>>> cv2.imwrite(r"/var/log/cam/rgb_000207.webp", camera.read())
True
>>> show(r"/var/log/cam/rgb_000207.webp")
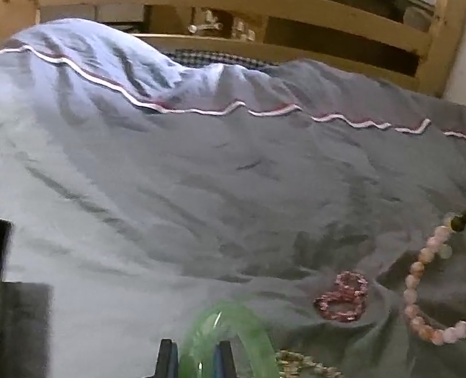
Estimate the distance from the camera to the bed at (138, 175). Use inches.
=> 14.8in
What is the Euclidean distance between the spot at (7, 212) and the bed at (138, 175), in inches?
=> 5.3in
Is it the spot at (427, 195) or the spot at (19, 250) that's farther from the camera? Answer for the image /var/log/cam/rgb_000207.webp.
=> the spot at (427, 195)
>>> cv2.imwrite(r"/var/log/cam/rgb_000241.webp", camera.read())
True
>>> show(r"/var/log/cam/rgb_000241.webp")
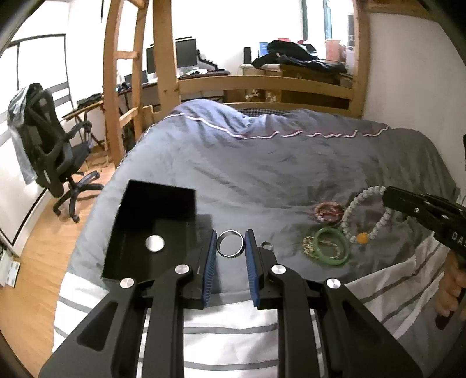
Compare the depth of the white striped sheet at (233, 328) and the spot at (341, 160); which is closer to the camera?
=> the white striped sheet at (233, 328)
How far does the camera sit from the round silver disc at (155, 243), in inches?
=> 10.5in
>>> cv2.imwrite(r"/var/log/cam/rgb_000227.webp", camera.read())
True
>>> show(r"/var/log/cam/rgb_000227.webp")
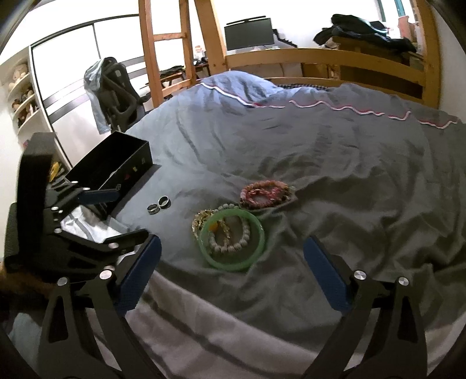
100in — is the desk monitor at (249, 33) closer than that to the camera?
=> yes
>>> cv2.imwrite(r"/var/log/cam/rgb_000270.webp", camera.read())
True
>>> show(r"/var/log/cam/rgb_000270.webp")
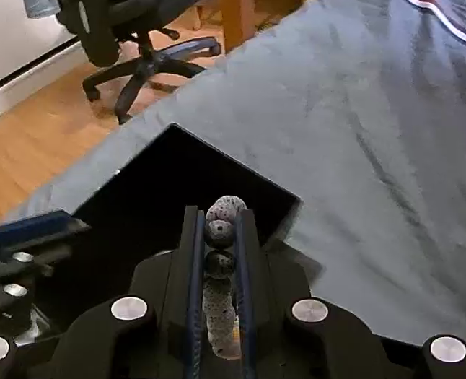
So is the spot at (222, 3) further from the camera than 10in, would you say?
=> yes
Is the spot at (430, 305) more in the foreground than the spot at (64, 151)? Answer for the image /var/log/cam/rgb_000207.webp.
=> yes
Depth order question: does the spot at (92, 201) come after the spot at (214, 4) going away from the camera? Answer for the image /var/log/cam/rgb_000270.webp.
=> no
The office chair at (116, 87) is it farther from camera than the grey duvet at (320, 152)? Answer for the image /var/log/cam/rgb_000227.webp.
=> yes
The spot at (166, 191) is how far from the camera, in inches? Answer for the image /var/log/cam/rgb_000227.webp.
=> 11.6in
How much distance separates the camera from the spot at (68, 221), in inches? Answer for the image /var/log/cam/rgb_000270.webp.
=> 8.8in
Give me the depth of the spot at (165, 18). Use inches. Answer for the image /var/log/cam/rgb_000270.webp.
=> 54.6in
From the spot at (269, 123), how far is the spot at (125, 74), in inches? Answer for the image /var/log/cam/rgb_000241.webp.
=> 76.6in
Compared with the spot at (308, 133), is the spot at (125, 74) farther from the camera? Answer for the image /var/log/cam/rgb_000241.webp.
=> yes
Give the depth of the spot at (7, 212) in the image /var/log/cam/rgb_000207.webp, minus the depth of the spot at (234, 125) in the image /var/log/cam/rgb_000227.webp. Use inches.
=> -4.5in
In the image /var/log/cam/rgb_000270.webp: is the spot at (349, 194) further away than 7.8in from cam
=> yes
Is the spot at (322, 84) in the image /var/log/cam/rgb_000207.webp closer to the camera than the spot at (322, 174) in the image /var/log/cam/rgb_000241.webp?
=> no
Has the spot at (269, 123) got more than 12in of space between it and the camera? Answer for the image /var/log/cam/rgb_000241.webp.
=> yes
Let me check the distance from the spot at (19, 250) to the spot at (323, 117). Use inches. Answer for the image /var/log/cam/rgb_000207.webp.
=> 18.1in
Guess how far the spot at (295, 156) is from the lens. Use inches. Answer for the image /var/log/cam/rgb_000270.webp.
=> 15.7in
